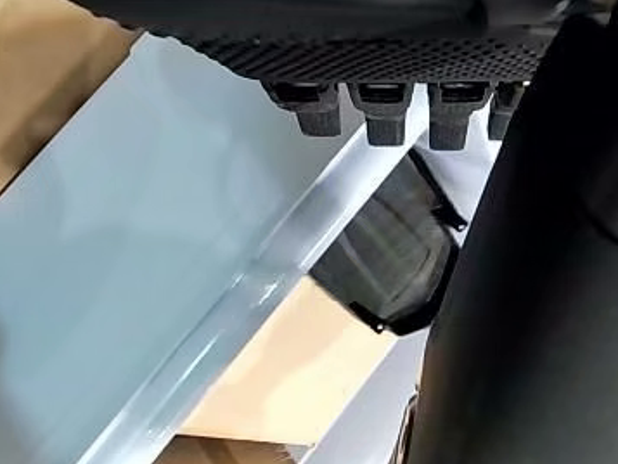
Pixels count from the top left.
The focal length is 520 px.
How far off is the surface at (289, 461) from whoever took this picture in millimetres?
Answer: 640 mm
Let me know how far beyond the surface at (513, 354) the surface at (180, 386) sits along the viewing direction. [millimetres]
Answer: 236 mm
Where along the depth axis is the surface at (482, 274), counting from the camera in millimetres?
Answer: 65 mm
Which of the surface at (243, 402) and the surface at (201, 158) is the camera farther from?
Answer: the surface at (243, 402)
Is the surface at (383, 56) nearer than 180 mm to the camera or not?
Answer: yes
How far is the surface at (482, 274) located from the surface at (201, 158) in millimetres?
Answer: 324 mm
